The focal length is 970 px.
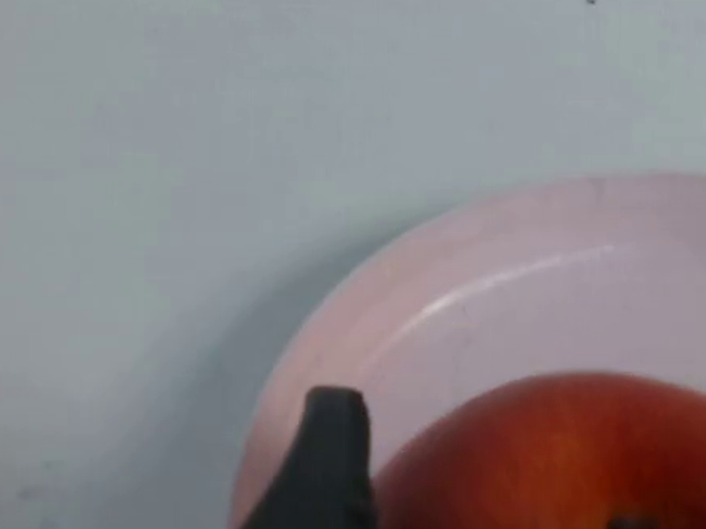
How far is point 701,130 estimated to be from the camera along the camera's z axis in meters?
0.283

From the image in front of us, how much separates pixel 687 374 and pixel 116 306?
0.453 ft

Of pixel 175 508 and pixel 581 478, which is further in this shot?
pixel 175 508

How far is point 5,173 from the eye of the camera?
27.4 centimetres

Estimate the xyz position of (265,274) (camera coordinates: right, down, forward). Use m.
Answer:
(-0.023, 0.003, 0.249)

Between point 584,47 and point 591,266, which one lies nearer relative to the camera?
point 591,266

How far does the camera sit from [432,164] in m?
0.277

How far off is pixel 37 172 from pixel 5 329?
5.6 centimetres

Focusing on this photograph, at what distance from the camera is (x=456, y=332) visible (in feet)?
0.778

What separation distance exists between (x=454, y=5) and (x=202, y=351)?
15.8 cm

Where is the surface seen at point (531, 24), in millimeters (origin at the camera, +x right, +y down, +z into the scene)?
(57, -77, 317)

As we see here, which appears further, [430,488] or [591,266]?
[591,266]

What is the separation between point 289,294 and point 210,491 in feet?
0.188

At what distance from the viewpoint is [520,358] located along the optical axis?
23.3 centimetres

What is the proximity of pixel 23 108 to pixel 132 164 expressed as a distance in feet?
0.148

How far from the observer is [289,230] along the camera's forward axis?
0.851 feet

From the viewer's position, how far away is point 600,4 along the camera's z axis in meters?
0.324

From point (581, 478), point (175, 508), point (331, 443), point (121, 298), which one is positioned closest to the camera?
point (331, 443)

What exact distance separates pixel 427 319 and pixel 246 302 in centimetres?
4.6

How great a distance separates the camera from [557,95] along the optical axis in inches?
11.61

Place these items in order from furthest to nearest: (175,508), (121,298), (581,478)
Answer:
(121,298)
(175,508)
(581,478)

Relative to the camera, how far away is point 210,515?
206 mm

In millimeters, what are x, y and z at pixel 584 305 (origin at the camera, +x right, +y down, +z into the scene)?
(57, 10, 243)
